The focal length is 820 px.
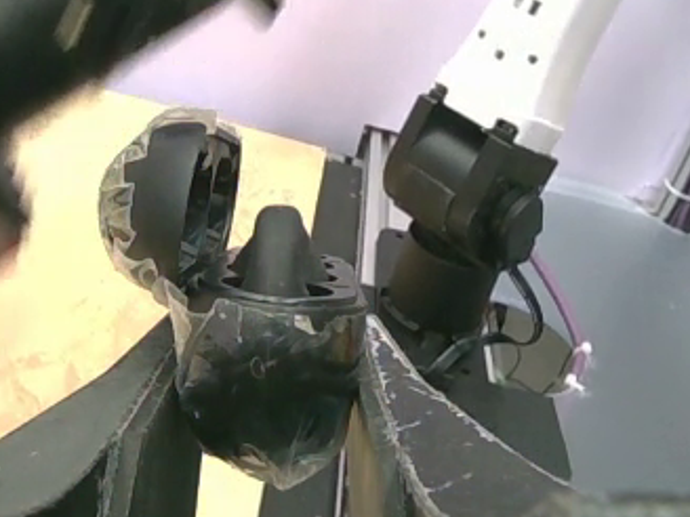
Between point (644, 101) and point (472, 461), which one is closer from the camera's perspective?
point (472, 461)

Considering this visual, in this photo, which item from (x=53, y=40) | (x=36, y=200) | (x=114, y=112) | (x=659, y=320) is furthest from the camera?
(x=114, y=112)

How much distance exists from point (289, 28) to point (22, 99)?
53.2cm

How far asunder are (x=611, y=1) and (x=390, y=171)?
0.15 metres

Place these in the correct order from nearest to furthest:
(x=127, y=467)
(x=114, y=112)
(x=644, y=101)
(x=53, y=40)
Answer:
1. (x=127, y=467)
2. (x=53, y=40)
3. (x=114, y=112)
4. (x=644, y=101)

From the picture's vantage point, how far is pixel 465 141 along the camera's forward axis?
44.5cm

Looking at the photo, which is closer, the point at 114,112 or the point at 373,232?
the point at 373,232

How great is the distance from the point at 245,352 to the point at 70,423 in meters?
0.02

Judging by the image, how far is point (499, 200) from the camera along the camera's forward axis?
442 mm

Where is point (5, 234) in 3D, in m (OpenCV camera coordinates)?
(-0.101, -0.007, 0.239)

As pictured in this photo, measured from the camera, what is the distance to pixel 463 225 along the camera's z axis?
44.3 cm

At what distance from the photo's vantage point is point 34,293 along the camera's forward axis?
471mm

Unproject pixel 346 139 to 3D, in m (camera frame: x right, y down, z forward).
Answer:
(0.000, -0.114, 0.782)

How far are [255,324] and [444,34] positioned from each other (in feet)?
2.19

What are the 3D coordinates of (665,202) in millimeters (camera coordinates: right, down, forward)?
(300, -53, 772)

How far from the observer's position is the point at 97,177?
1.942ft

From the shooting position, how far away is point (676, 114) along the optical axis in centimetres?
74.5

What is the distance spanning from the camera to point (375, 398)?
0.338ft

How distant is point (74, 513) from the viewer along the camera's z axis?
0.07m

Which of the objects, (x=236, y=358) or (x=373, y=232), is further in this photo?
(x=373, y=232)

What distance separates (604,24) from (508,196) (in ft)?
0.34

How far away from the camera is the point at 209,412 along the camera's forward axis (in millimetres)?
101
